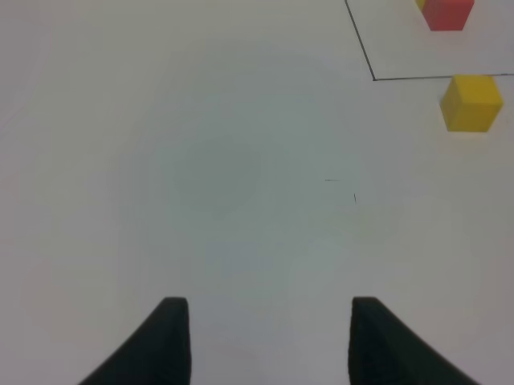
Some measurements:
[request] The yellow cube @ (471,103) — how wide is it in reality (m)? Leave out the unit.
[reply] 0.052
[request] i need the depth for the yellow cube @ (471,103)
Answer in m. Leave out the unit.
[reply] 0.386
